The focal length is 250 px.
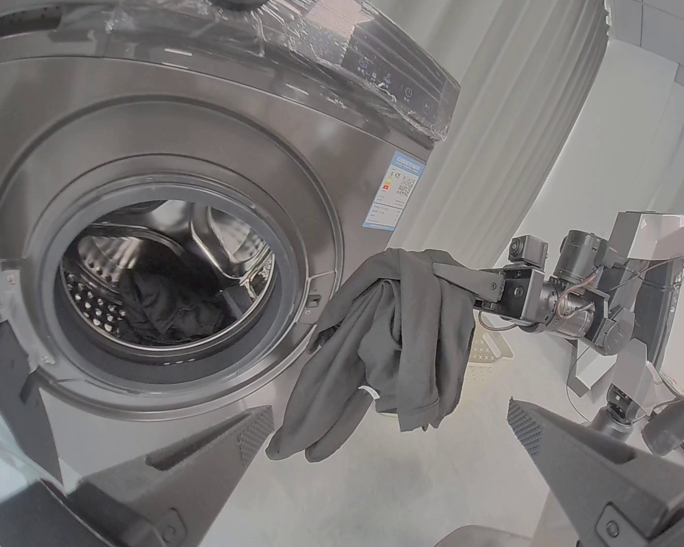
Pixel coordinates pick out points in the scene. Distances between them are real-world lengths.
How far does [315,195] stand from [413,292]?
0.518ft

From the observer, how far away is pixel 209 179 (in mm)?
222

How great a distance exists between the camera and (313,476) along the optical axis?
540 mm

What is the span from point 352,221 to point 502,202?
1710 mm

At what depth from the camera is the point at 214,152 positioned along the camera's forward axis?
0.209 metres

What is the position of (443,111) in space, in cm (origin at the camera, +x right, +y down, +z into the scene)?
(12.6, -21.5, 28.0)

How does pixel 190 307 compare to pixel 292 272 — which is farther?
pixel 190 307

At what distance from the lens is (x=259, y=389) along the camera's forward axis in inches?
17.61

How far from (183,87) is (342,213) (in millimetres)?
214

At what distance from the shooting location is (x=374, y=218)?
0.346 meters

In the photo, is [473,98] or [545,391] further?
[545,391]

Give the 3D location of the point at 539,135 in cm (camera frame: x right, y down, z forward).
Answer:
(129.7, -97.2, 126.7)

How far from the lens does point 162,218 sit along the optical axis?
0.456 meters

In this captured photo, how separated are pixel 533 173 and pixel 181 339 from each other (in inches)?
90.58

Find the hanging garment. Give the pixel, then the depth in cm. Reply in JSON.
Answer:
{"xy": [385, 344], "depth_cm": 21.7}

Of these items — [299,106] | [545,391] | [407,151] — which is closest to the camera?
[299,106]

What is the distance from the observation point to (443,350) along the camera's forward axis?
20.8cm

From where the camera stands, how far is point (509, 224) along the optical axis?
1898 mm
